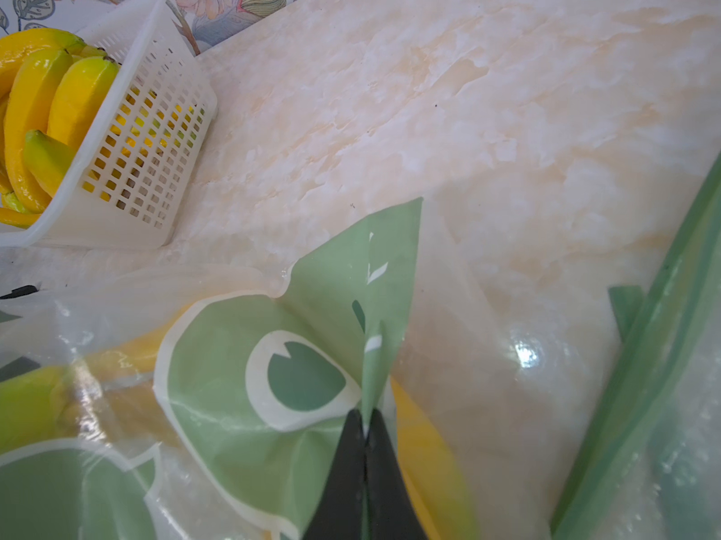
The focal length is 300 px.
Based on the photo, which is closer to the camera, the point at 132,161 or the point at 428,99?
the point at 428,99

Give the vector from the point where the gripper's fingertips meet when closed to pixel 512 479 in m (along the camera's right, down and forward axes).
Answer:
(0.069, 0.046, 0.048)

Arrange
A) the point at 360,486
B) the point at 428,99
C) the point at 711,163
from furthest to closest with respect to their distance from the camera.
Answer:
1. the point at 428,99
2. the point at 711,163
3. the point at 360,486

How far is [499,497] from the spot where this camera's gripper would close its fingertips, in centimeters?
9.5

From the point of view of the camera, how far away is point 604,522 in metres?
0.126

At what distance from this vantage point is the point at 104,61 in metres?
0.255

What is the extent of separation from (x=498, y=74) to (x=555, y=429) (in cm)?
21.6

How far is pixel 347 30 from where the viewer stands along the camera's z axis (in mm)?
311

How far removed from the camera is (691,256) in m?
0.137

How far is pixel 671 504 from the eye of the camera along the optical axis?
0.119 m

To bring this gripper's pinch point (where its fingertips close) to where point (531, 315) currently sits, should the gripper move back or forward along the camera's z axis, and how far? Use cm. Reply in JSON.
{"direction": "forward", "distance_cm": 6.3}

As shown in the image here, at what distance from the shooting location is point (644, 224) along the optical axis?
5.88 inches

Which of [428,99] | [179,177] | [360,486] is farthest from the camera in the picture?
[179,177]

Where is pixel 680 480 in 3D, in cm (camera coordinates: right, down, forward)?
(12.8, 7.8, 12.0)

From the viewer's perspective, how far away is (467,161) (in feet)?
0.671

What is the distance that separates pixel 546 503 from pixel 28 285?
0.650m

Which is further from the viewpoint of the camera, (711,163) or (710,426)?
(711,163)

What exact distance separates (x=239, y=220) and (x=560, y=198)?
0.260 meters

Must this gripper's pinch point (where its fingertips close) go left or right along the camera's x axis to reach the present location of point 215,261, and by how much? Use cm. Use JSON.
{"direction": "left", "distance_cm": 13.9}

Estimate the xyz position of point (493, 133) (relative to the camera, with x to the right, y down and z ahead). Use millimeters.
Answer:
(91, -88, 202)

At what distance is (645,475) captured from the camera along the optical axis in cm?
12.5

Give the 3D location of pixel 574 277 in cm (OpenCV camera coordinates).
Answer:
(11.3, 0.4, 15.6)

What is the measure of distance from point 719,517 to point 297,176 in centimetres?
30.1

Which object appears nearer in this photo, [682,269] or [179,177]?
[682,269]

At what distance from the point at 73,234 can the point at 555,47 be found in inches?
15.24

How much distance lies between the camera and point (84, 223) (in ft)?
0.817

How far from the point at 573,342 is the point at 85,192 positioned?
0.348 m
